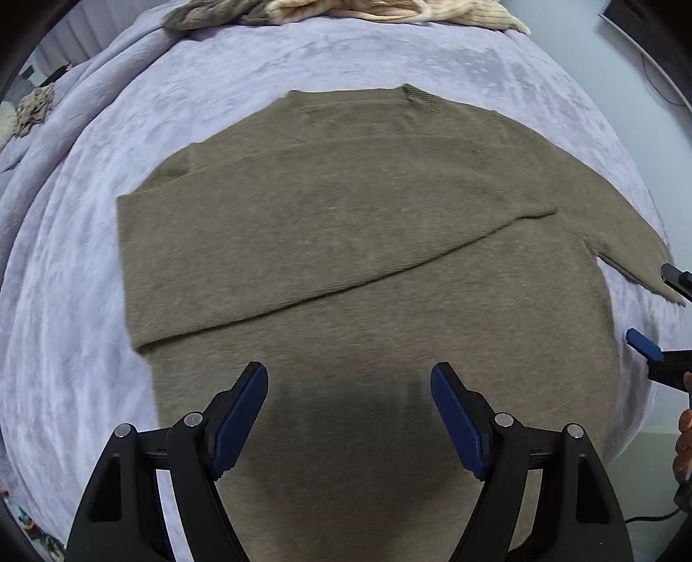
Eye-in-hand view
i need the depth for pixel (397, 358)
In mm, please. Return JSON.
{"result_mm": 156}
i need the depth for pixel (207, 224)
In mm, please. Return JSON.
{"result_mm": 178}
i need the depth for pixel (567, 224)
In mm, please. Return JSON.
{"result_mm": 171}
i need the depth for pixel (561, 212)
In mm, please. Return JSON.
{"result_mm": 174}
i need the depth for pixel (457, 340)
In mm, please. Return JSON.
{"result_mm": 157}
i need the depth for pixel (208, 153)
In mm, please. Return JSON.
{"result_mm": 197}
